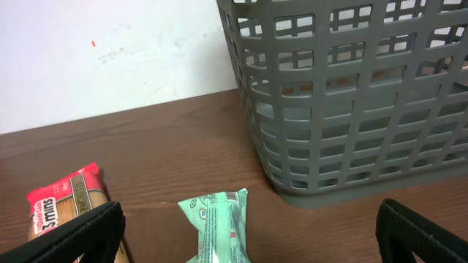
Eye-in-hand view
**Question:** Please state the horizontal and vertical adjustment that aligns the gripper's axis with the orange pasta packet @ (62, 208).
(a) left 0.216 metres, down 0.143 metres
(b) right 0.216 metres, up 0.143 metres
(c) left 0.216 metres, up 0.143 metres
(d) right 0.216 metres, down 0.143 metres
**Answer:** (a)

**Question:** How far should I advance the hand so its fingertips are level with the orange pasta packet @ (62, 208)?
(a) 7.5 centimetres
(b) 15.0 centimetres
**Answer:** (b)

